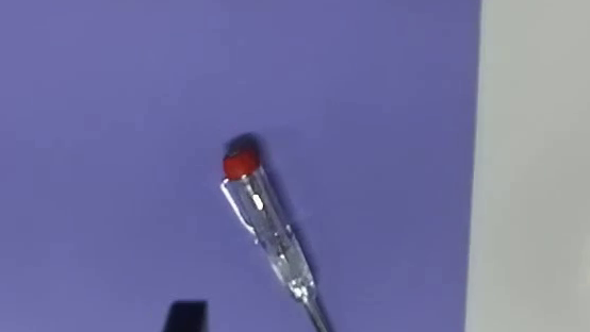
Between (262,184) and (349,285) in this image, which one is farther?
(349,285)

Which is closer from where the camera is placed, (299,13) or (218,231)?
(299,13)

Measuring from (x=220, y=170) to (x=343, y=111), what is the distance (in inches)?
2.29

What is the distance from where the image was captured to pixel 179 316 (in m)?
0.141

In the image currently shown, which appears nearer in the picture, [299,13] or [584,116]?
[299,13]

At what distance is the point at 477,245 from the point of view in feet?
1.175

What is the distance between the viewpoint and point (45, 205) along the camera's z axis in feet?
1.105

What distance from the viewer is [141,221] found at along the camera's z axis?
342 mm

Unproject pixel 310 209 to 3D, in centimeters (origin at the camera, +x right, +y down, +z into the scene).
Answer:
(0.7, 1.9, 34.7)

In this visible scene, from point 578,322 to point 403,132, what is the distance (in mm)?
133

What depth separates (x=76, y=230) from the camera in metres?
0.341

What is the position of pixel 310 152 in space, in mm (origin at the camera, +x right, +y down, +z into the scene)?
(6, -5, 339)

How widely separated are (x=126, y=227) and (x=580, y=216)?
0.672 feet

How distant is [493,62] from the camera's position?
0.333m

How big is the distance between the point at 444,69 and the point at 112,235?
0.525 ft

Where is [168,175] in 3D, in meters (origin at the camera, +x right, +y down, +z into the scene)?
(-0.055, 0.004, 0.337)

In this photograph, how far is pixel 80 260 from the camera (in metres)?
0.346

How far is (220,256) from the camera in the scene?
0.350 m

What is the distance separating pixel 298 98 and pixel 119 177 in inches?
3.30

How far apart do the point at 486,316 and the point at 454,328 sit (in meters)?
0.016

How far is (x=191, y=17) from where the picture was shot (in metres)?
0.318
